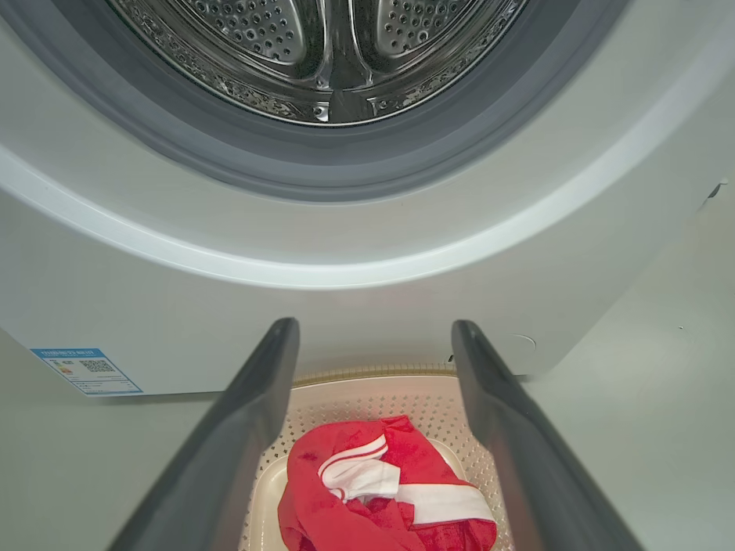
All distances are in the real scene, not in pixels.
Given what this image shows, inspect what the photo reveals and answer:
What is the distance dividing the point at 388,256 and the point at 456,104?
126mm

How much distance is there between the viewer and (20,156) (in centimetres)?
23.7

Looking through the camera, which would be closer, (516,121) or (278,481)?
(516,121)

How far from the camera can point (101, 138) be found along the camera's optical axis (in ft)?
0.766

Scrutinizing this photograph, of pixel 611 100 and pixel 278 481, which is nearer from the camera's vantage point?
pixel 611 100

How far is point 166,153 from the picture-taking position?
0.798 feet

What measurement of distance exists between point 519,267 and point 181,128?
259 millimetres

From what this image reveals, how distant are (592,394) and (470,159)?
1.601 ft

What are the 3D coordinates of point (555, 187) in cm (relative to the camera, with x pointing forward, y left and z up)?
(25.7, -12.8, 6.0)

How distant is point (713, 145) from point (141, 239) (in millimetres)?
388

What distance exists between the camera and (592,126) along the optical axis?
229 mm

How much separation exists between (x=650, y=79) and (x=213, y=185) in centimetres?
27.2

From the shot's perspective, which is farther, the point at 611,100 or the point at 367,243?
the point at 367,243

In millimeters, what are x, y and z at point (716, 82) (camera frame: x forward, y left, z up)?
(196, -190, 106)

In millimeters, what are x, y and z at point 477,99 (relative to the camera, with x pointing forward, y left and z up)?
(221, -63, 101)

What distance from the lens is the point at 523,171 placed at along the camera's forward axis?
10.08 inches

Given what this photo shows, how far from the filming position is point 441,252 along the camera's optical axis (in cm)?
30.1

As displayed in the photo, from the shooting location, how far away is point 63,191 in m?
0.256

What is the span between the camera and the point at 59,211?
255 millimetres

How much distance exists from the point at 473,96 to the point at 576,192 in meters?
0.101

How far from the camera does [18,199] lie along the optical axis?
0.793ft
